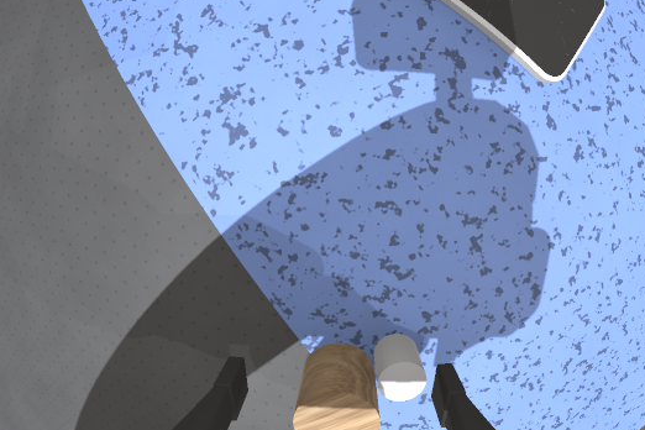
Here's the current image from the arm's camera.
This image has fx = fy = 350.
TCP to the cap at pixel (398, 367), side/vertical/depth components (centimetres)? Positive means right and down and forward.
(2.4, -1.1, -0.7)
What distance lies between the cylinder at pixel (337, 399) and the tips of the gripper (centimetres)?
2.0
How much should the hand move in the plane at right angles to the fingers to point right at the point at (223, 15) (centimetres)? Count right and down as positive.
(-5.1, -16.0)
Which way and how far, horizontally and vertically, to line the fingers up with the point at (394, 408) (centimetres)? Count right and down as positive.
(2.8, 3.2)
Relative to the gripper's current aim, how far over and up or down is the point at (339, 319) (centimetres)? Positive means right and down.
(-0.1, -2.1)
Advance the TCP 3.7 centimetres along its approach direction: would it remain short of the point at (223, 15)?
No.
